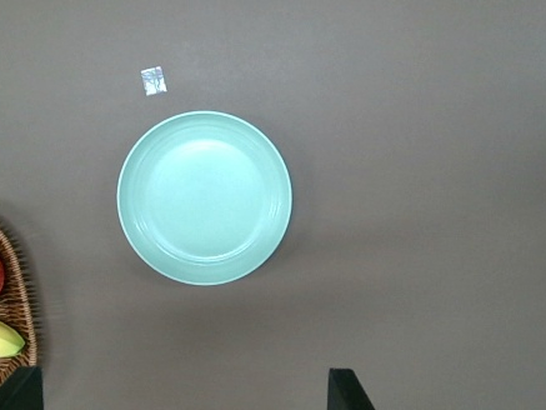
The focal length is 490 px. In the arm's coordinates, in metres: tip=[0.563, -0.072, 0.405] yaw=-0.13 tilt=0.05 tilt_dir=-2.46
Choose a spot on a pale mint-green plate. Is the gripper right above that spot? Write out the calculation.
Pale mint-green plate: pixel (204, 193)
Spot straight below the gripper: (222, 204)
Offset right in the image ≈ -0.020 m
Offset up in the image ≈ 0.014 m
Image right, in the arm's axes = (cos(yaw), sin(yaw)) = (cos(-0.13), sin(-0.13)) = (0.992, -0.130)
Image up, in the arm's axes = (-sin(yaw), cos(yaw)) = (0.130, 0.992)
Move = offset right × image right + offset up × image up = -0.020 × (0.992, -0.130) + 0.014 × (0.130, 0.992) = (-0.018, 0.016) m
New position = tip + move = (0.563, -0.072) + (-0.018, 0.016) = (0.545, -0.056) m
Length of the move = √((-0.018)² + 0.016²) = 0.024 m
Lined up (within 0.02 m)? 0.024 ≥ 0.02, so no
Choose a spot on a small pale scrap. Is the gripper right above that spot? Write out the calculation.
Small pale scrap: pixel (154, 83)
Spot straight below the gripper: (222, 204)
Offset right in the image ≈ -0.076 m
Offset up in the image ≈ 0.141 m
Image right, in the arm's axes = (cos(yaw), sin(yaw)) = (cos(-0.13), sin(-0.13)) = (0.992, -0.130)
Image up, in the arm's axes = (-sin(yaw), cos(yaw)) = (0.130, 0.992)
Move = offset right × image right + offset up × image up = -0.076 × (0.992, -0.130) + 0.141 × (0.130, 0.992) = (-0.057, 0.150) m
New position = tip + move = (0.563, -0.072) + (-0.057, 0.150) = (0.506, 0.078) m
Length of the move = √((-0.057)² + 0.150²) = 0.160 m
Lined up (within 0.02 m)? 0.160 ≥ 0.02, so no
